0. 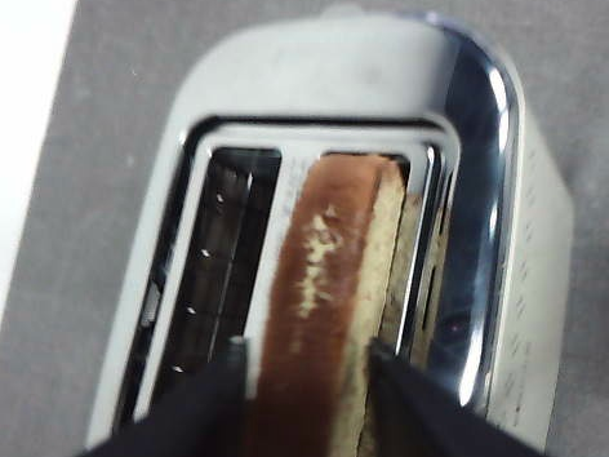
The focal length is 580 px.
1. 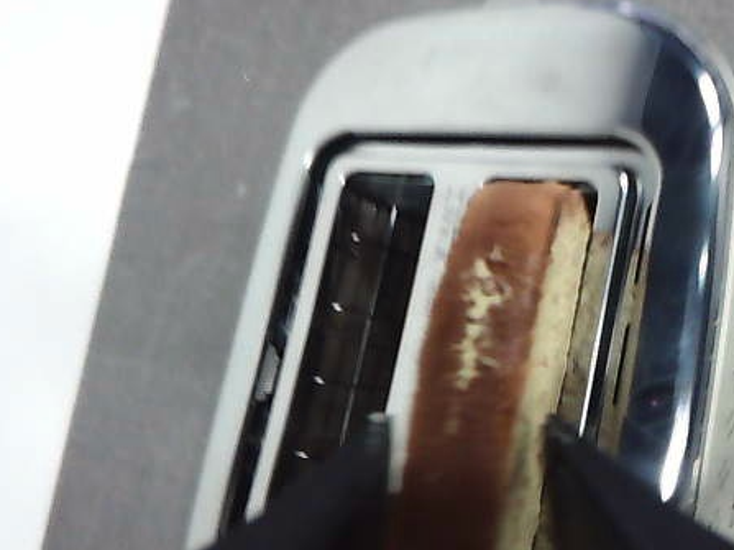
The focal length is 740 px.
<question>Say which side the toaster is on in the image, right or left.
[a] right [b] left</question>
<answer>[a]</answer>
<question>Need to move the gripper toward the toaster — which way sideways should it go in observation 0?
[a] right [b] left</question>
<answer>[a]</answer>
